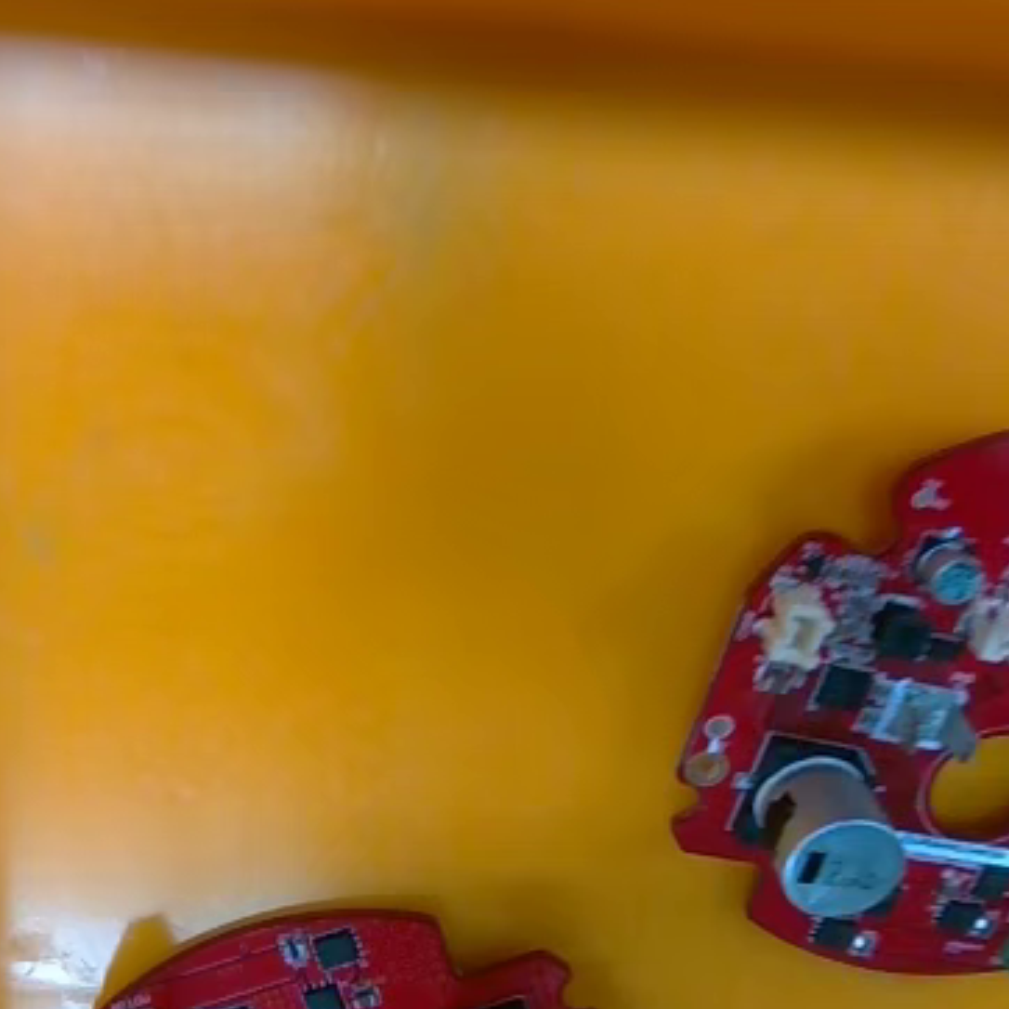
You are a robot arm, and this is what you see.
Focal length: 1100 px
<question>Which is the closer of the two, the silver cylinder at column 829, row 840 or the red circuit board at column 391, row 990?</question>
<answer>When the silver cylinder at column 829, row 840 and the red circuit board at column 391, row 990 are compared by distance to the camera, the closer is the silver cylinder.</answer>
<question>Is the silver cylinder at column 829, row 840's width under 3 centimeters?</question>
<answer>yes</answer>
